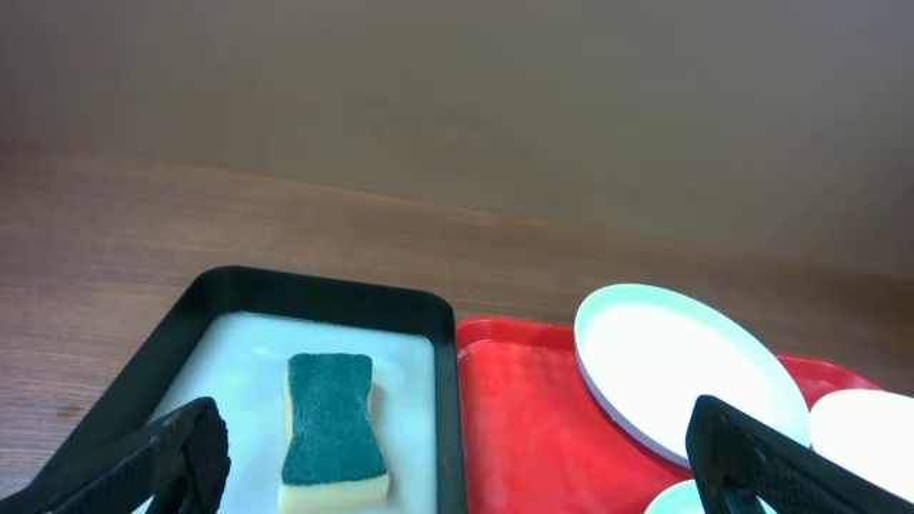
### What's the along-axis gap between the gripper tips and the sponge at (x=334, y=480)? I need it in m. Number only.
0.085

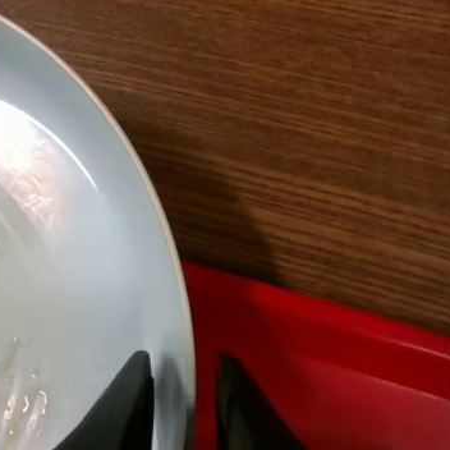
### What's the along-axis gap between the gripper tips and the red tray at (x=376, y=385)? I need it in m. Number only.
0.008

